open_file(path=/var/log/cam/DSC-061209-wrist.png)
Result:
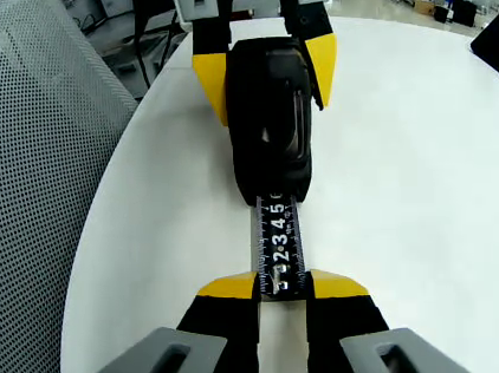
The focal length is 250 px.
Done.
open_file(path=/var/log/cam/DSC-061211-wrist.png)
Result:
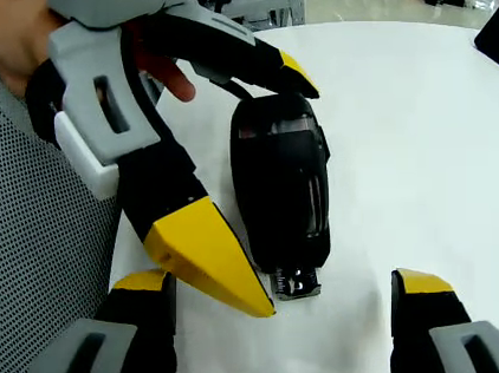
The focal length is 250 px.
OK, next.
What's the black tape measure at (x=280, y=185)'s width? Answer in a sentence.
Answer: The estimated width of the black tape measure at (x=280, y=185) is 0.043 m.
